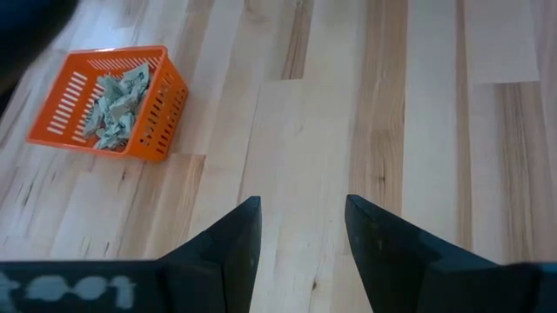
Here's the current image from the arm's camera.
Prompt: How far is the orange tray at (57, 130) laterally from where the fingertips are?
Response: I'd say 0.262 m to the left.

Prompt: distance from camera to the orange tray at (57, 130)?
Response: Around 0.312 m.

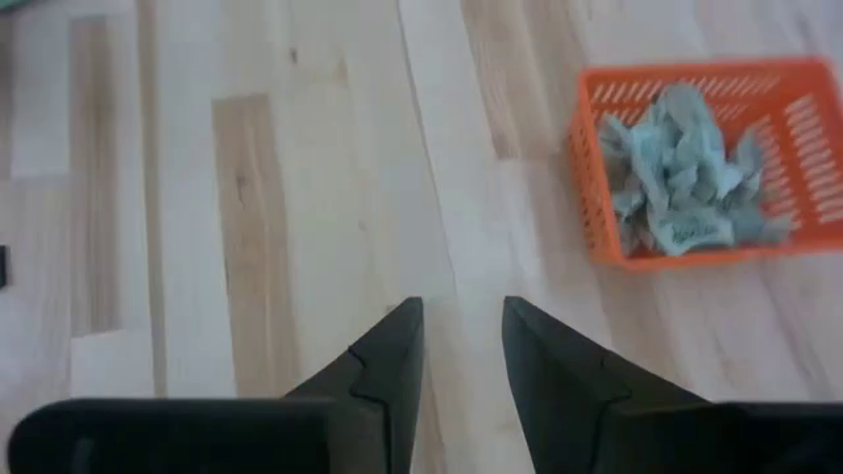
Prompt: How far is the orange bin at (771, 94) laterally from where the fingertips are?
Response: I'd say 0.207 m to the right.

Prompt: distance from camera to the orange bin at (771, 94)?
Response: Around 0.265 m.

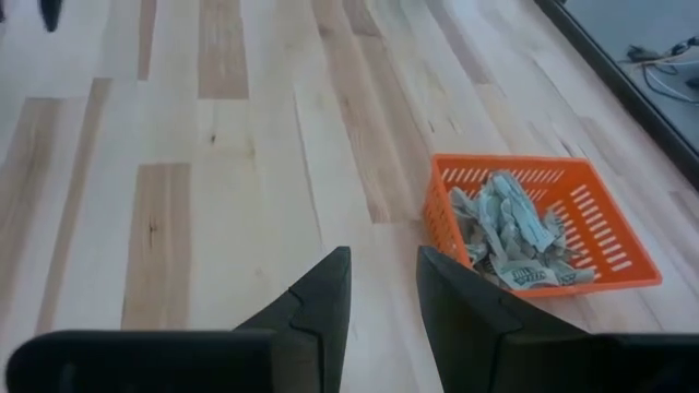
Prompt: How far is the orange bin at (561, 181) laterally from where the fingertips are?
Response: I'd say 0.177 m to the right.

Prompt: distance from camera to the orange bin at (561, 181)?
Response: Around 0.315 m.

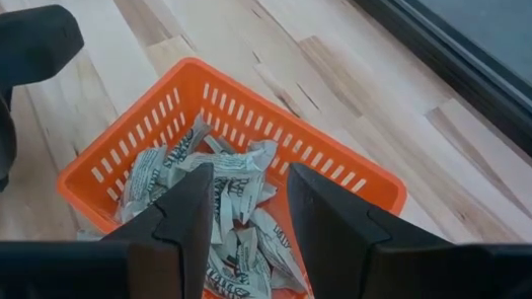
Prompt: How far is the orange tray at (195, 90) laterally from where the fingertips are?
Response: I'd say 0.028 m to the left.

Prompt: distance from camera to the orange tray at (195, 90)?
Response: Around 0.225 m.

